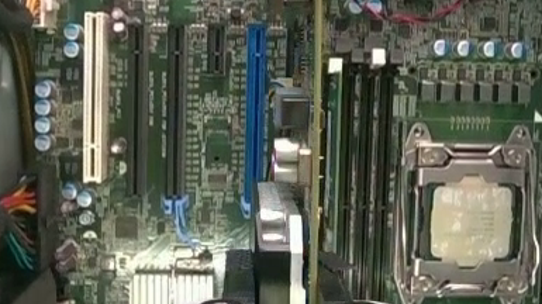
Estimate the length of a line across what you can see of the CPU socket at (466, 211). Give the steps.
True size ≈ 8.3 cm
Opposite edges: (466, 144), (466, 296)
Size in the image = 296 - 144 = 152 px
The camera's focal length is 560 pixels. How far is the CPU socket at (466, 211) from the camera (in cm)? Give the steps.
Distance = focal length × true size / size in the image = 560 × 8.3 / 152 = 30.6 cm
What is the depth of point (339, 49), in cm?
29.0
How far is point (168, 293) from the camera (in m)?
0.293
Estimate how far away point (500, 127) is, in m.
0.297
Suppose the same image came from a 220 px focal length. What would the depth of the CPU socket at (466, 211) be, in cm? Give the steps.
Distance = focal length × true size / size in the image = 220 × 8.3 / 152 = 12.0 cm
